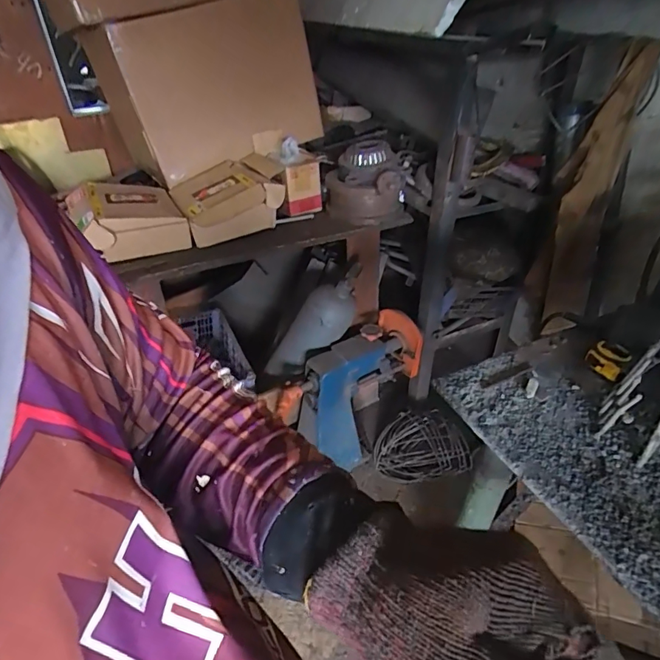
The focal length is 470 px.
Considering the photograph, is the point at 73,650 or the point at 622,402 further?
the point at 622,402

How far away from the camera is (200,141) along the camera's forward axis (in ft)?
4.614

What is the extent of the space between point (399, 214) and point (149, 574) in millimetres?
1201

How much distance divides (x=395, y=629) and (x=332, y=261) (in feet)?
4.677

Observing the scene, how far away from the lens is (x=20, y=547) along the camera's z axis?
0.500 feet

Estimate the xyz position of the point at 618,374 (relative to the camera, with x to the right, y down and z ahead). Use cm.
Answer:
(35.6, 5.5, 57.9)

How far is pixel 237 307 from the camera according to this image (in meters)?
2.057

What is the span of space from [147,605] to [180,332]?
17.0 cm

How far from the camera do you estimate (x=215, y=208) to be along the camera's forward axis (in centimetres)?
114.6

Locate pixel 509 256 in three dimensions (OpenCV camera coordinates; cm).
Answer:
(55.4, -22.8, 144.8)

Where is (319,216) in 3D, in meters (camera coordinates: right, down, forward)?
(-0.030, -0.325, 1.344)

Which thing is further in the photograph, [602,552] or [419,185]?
[419,185]

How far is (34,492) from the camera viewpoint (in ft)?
0.526

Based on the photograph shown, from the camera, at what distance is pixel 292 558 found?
243 millimetres

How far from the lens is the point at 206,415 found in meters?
0.307

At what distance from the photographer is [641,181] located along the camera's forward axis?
1.158 meters

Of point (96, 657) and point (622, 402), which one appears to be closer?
point (96, 657)

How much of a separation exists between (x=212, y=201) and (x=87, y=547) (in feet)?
3.625

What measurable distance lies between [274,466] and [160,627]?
0.092 metres

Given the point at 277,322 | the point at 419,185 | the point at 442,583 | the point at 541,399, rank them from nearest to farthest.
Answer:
1. the point at 442,583
2. the point at 541,399
3. the point at 419,185
4. the point at 277,322

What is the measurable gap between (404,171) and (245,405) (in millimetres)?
1088

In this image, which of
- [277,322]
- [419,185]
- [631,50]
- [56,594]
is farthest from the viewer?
[277,322]

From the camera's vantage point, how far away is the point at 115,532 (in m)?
0.193
